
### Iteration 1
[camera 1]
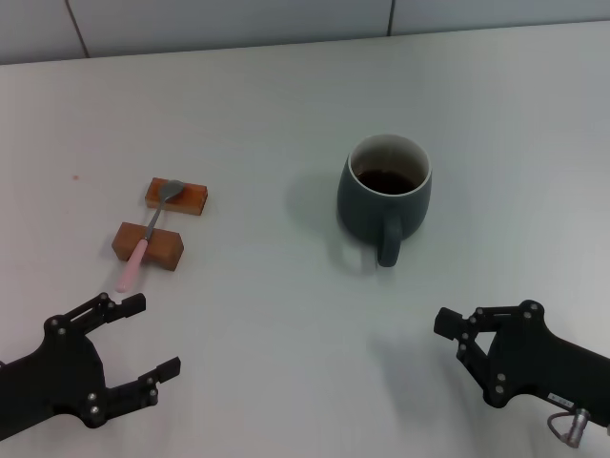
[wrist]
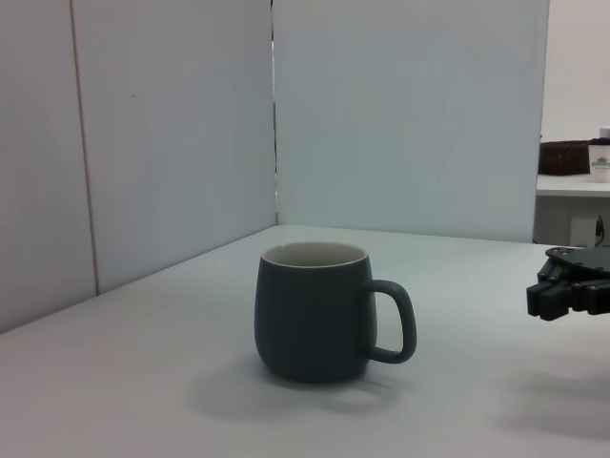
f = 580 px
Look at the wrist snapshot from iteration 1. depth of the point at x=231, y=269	27in

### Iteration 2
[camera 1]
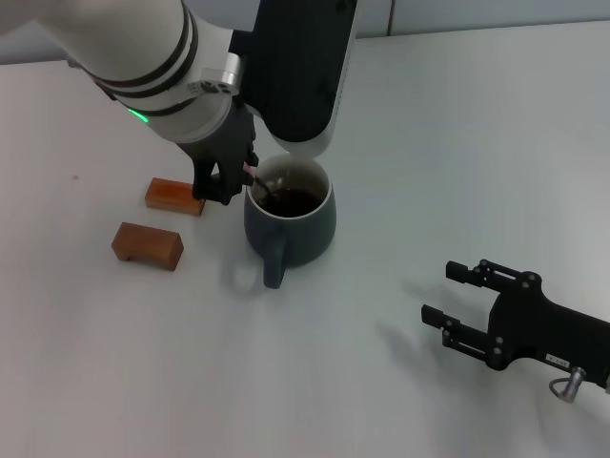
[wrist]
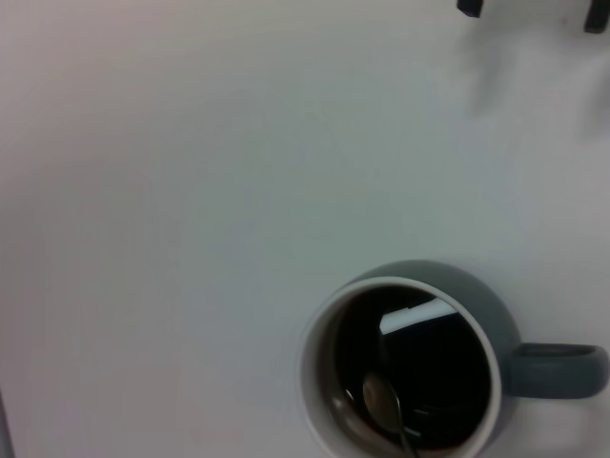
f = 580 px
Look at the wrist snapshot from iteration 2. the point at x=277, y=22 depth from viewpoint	13in
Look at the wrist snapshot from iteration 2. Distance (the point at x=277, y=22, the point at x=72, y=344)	9in
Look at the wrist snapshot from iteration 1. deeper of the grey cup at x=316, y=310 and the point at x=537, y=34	The point at x=537, y=34
